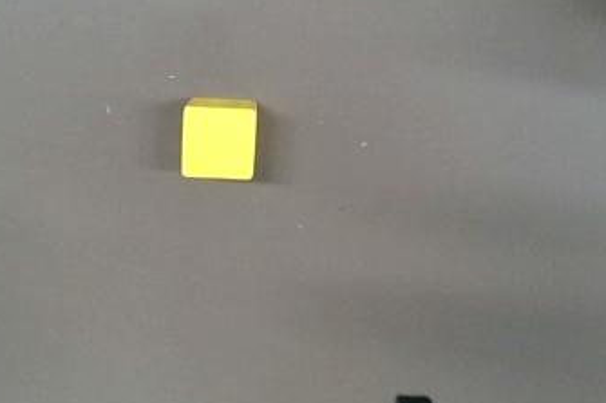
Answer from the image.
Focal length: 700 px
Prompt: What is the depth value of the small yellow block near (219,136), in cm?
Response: 48.0

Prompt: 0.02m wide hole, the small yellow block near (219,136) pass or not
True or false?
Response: False

